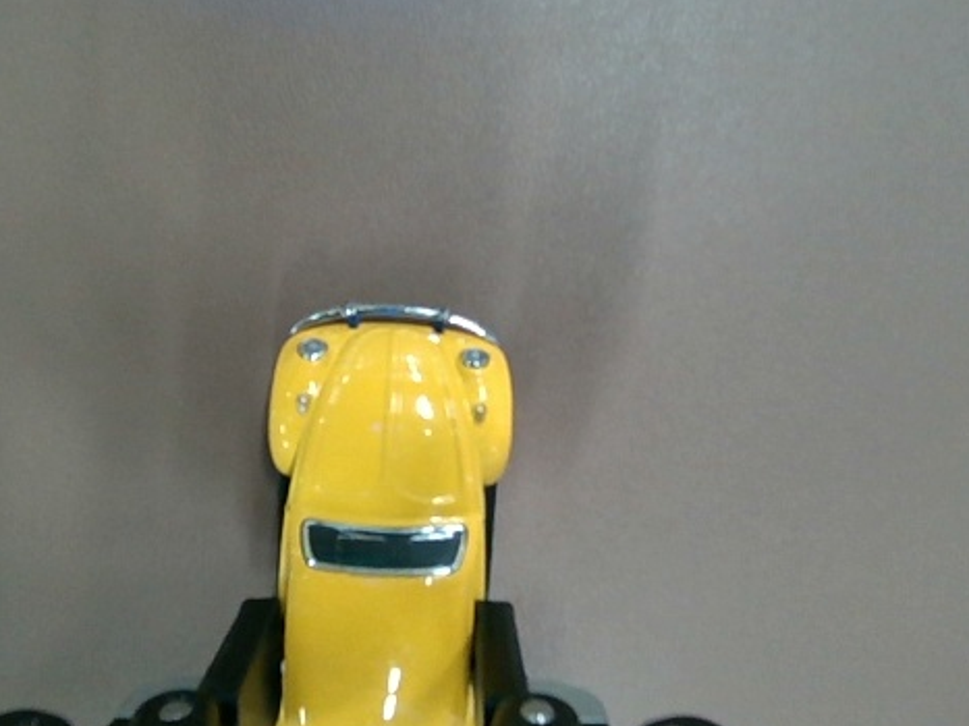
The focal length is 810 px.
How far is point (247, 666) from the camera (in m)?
0.133
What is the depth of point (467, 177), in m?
0.161
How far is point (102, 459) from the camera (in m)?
0.170
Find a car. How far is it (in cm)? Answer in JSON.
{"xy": [391, 403], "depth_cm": 14.7}
